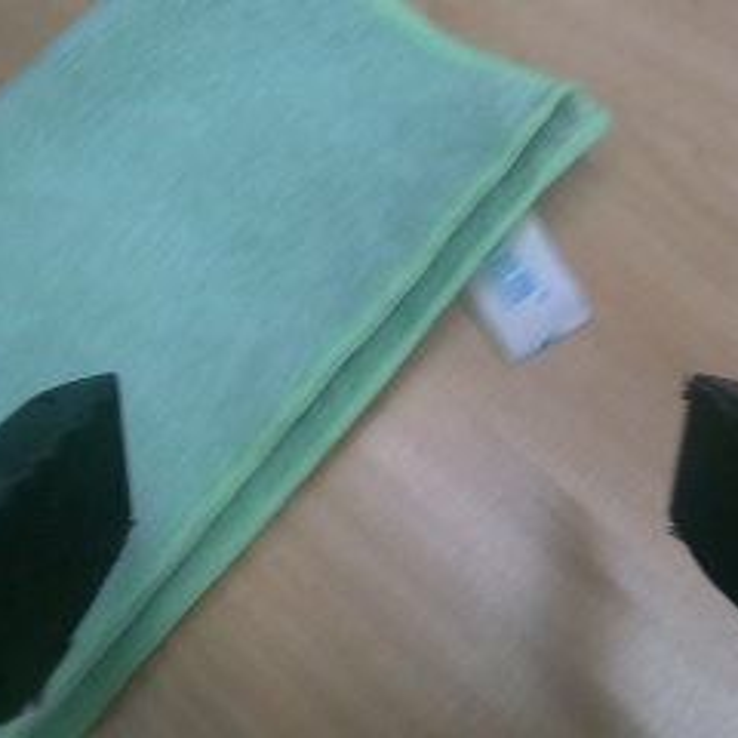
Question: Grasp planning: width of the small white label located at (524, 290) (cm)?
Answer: 2.1 cm

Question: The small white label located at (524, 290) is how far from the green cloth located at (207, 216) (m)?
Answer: 0.072 m

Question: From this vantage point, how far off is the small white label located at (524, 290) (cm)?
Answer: 14.4 cm

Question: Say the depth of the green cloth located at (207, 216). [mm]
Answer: 150 mm

